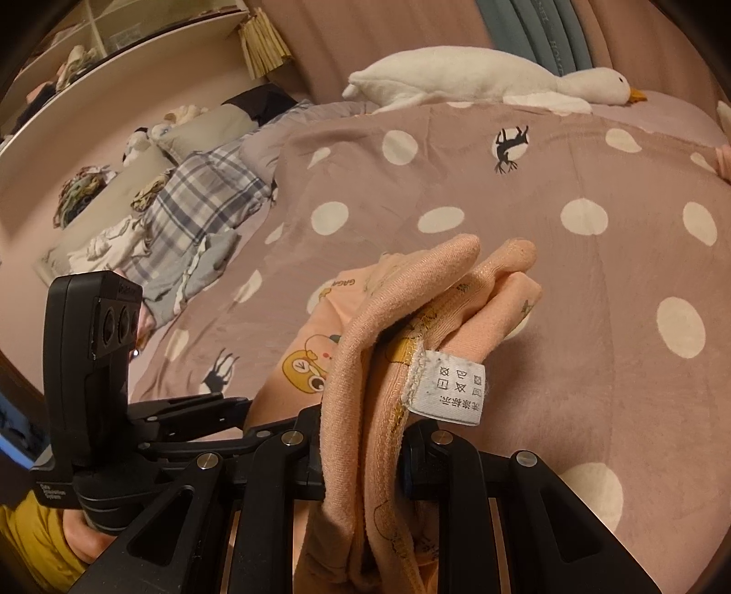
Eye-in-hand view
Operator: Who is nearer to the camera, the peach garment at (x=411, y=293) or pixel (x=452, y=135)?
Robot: the peach garment at (x=411, y=293)
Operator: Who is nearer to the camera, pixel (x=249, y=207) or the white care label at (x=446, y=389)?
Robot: the white care label at (x=446, y=389)
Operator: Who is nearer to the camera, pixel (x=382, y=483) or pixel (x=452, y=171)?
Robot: pixel (x=382, y=483)
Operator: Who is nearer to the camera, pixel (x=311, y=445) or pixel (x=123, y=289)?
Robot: pixel (x=311, y=445)
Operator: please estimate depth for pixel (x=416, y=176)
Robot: roughly 16.5 inches
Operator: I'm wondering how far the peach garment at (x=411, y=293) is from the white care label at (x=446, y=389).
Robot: roughly 1.2 inches
